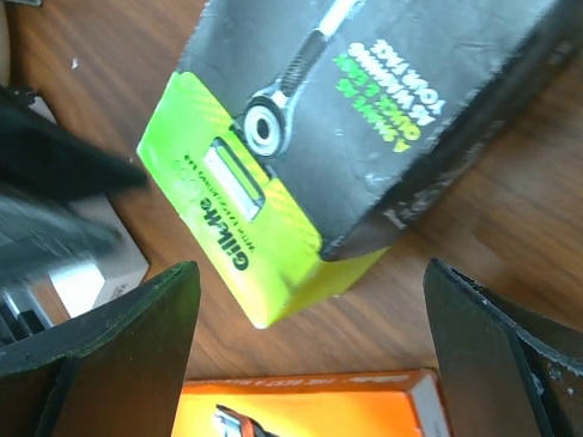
the orange pack sideways distance from gripper = 0.006 m right
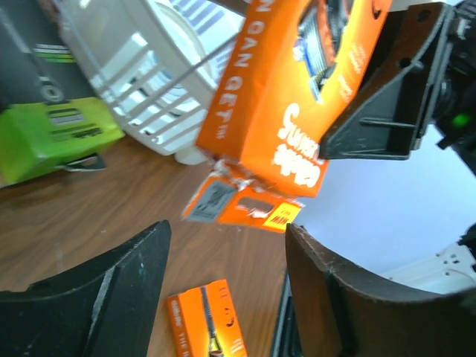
the orange pack near <205, 326> sideways distance from gripper = 0.038 m left
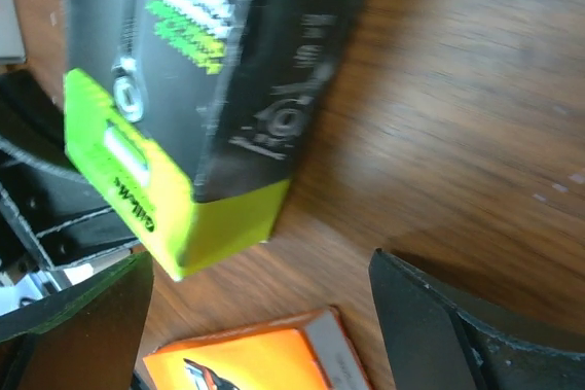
the orange pack sideways distance from gripper = 0.010 m right
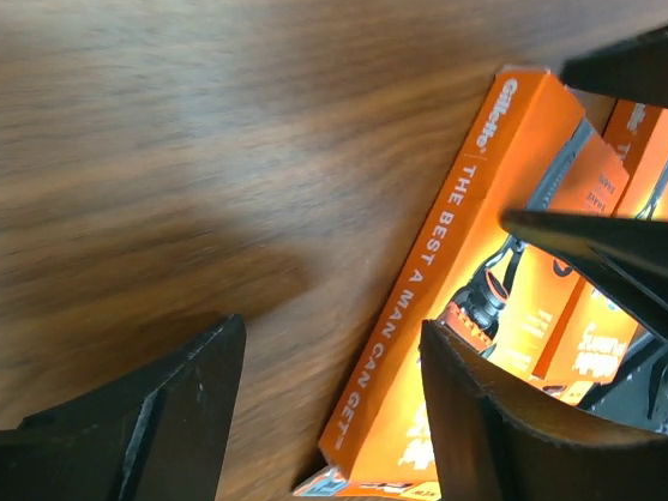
the orange pack near <531, 151> sideways distance from gripper = 0.077 m right
